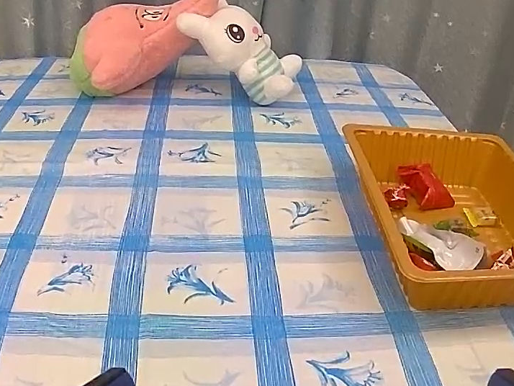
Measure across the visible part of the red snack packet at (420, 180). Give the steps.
Real span ≈ 6.2 cm
Edge pixels: (409, 165), (440, 207)
Apparent span = √((440 − 409)² + (207 − 165)²) = 52 px
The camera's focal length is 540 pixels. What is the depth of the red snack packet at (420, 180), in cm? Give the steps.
Depth = focal length × real span / apparent span = 540 × 6.2 / 52 = 64.4 cm
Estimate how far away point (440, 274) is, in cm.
42.2
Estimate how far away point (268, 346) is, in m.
0.426
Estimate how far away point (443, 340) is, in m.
0.453
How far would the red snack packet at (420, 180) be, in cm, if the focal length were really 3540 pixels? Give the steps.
Depth = focal length × real span / apparent span = 3540 × 6.2 / 52 = 422.1 cm
